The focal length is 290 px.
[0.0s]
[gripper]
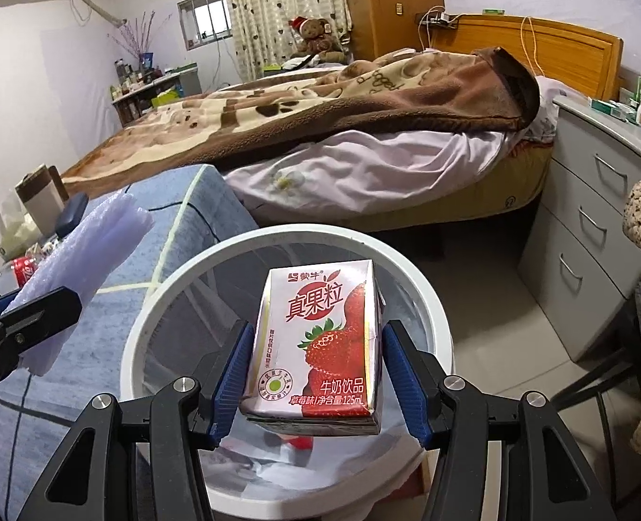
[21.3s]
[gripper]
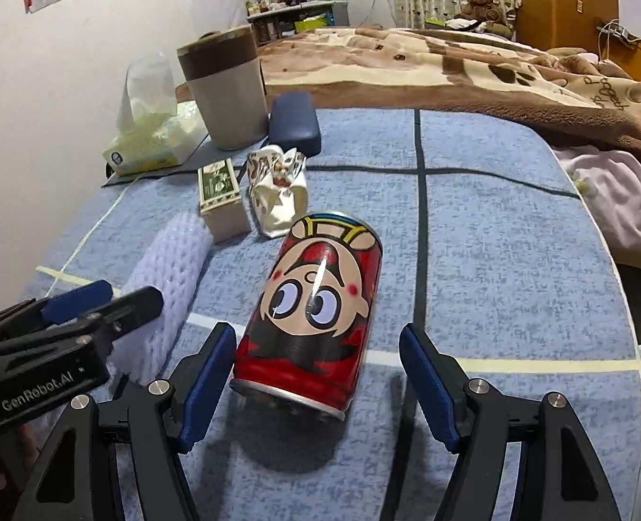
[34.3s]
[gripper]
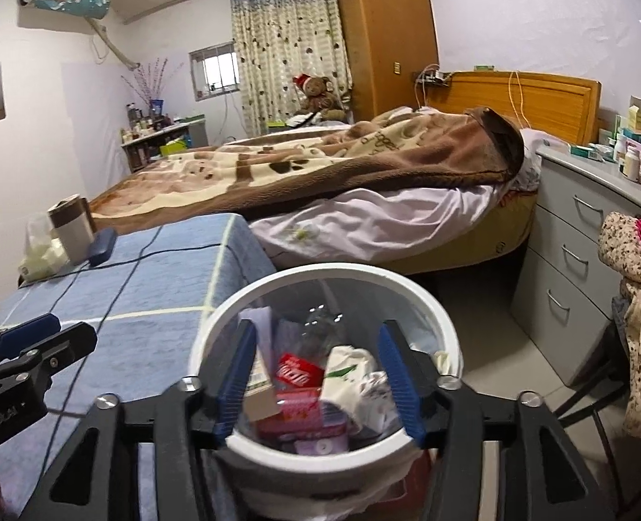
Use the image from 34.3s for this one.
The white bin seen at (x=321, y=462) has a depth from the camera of 0.152 m.
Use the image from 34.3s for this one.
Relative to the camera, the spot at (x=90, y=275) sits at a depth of 0.407 m.
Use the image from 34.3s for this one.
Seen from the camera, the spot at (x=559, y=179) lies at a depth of 0.535 m.
